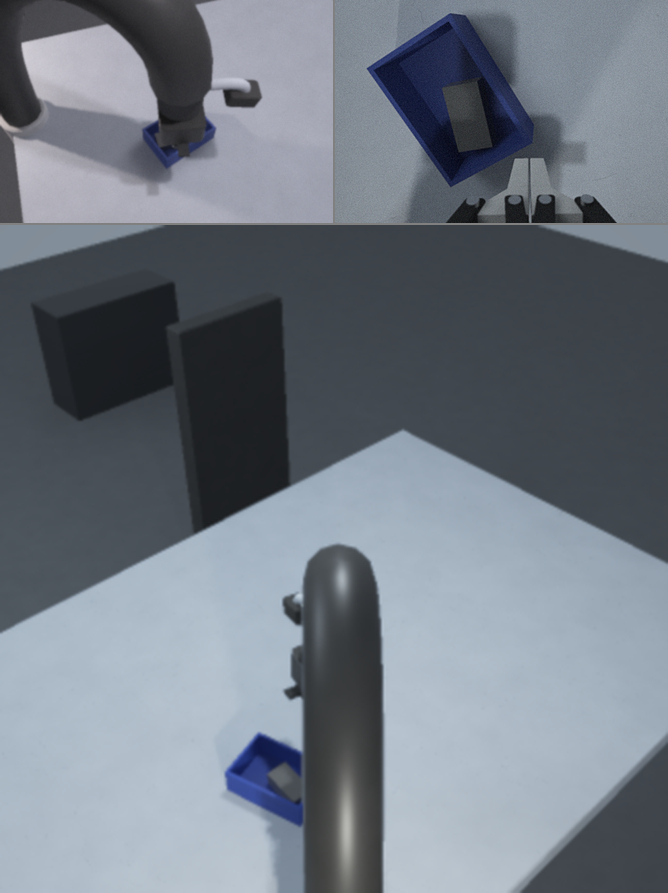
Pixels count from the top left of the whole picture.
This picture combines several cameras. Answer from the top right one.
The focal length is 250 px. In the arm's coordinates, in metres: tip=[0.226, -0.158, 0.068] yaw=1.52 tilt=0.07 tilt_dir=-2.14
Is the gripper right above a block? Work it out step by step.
Block: at (470, 113)
Spot straight below the gripper: (535, 106)
Gap right in the image ≈ -0.052 m
Gap up in the image ≈ 0.000 m
Image right, in the arm's axes = (cos(yaw), sin(yaw)) = (cos(1.52), sin(1.52)) = (0.051, 0.999)
Image up, in the arm's axes = (-sin(yaw), cos(yaw)) = (-0.999, 0.051)
Move = gap right * image right + gap up * image up = -0.052 * (0.051, 0.999) + 0.000 * (-0.999, 0.051) = (-0.003, -0.052) m
New position = tip + move = (0.226, -0.158) + (-0.003, -0.052) = (0.223, -0.210) m
Distance to move = sqrt((-0.003)^2 + (-0.052)^2) = 0.052 m
Lined up (within 0.02 m)? 0.052 >= 0.02, so no
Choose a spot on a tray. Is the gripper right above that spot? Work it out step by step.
Tray: at (424, 102)
Spot straight below the gripper: (535, 106)
Gap right in the image ≈ -0.098 m
Gap up in the image ≈ 0.005 m
Image right, in the arm's axes = (cos(yaw), sin(yaw)) = (cos(1.52), sin(1.52)) = (0.051, 0.999)
Image up, in the arm's axes = (-sin(yaw), cos(yaw)) = (-0.999, 0.051)
Move = gap right * image right + gap up * image up = -0.098 * (0.051, 0.999) + 0.005 * (-0.999, 0.051) = (-0.010, -0.098) m
New position = tip + move = (0.226, -0.158) + (-0.010, -0.098) = (0.216, -0.256) m
Distance to move = sqrt((-0.010)^2 + (-0.098)^2) = 0.099 m
Lined up (within 0.02 m)? 0.099 >= 0.02, so no
